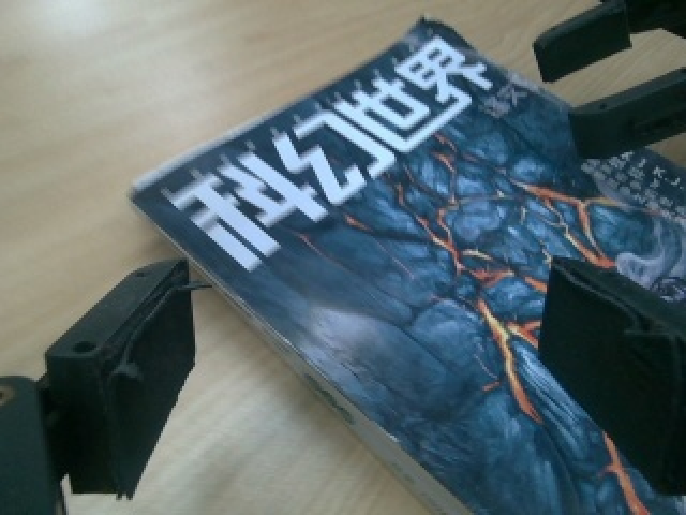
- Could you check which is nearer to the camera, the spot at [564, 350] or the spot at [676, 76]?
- the spot at [564, 350]
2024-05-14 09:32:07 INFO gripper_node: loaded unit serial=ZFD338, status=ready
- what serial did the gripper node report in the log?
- The gripper node reported serial ZFD338.
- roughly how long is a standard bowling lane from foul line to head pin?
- It's 60 feet, or about 18.3 metres.
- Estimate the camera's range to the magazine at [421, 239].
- 0.163 m
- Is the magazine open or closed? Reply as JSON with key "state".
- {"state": "closed"}
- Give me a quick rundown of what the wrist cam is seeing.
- A magazine with a dark blue cover, big white Chinese characters and glowing orange cracks lies on a light wood-look surface. Black gripper parts stick in from the left and right edges. The image is a bit soft, and there's a pale glare on the cover.
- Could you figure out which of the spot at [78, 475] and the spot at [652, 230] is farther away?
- the spot at [652, 230]
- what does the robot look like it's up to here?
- It seems to be lining up its gripper to grasp the printed item on the table.
